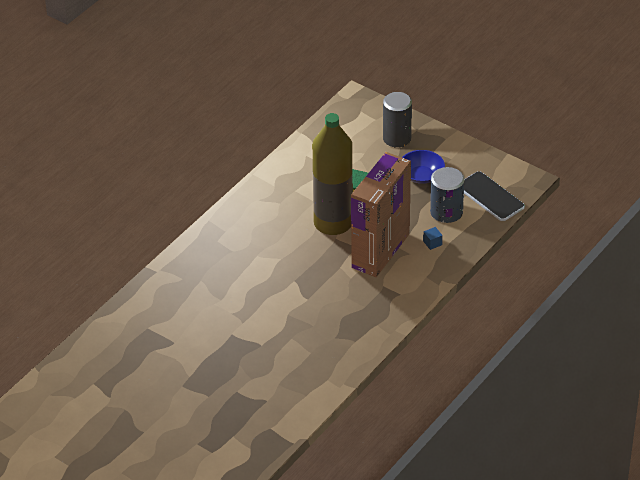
[request] What's the camera depth reading for the phone at (492, 196)? A rough figure will do.
[reply] 5.1 m
[request] What's the range from the camera to the spot at pixel (149, 133)? A rough figure will do.
[reply] 6.7 m
[request] Could you figure out which of the spot at pixel (396, 418) and the spot at pixel (335, 216) is farther away?
[reply] the spot at pixel (396, 418)
[request] Is the spot at pixel (406, 304) in excess of 2.8 m from the lens? Answer yes or no.
[reply] yes
[request] How far is the cube at (432, 238) from me, looking through this camera? A rough figure will do.
[reply] 5.0 m
